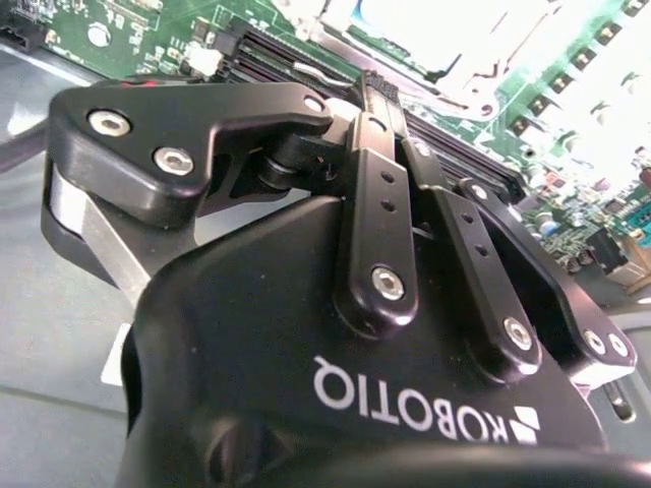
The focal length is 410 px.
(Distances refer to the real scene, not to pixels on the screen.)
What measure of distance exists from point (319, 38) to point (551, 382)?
13.1cm

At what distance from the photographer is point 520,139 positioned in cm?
17.5

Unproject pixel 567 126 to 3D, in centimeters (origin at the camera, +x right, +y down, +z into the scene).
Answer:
(10.2, -4.9, 16.9)

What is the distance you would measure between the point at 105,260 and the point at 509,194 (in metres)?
0.168

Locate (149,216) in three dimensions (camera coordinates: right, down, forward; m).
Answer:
(-0.030, -0.005, 0.070)

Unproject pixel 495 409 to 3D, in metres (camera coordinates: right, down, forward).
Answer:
(0.026, 0.026, 0.062)

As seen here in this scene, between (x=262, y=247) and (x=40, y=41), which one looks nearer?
(x=262, y=247)

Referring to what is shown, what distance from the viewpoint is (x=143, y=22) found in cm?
14.7

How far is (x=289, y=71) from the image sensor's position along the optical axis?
6.15 inches

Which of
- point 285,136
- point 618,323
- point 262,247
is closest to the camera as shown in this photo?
point 262,247

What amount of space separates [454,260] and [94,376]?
3.40 inches

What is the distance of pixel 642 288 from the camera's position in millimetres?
196

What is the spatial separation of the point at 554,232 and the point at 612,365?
15.0cm

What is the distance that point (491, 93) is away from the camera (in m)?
0.157

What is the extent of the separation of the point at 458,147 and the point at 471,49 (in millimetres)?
44

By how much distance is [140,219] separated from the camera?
7.1 centimetres

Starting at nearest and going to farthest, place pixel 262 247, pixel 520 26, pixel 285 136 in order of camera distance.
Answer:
pixel 262 247 < pixel 285 136 < pixel 520 26

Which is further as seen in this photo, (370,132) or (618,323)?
(618,323)

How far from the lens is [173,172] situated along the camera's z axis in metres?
0.068

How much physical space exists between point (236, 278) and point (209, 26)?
125 millimetres

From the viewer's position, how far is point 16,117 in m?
0.132

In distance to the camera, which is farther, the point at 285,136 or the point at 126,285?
the point at 285,136

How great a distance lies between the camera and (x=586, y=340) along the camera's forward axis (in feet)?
0.267
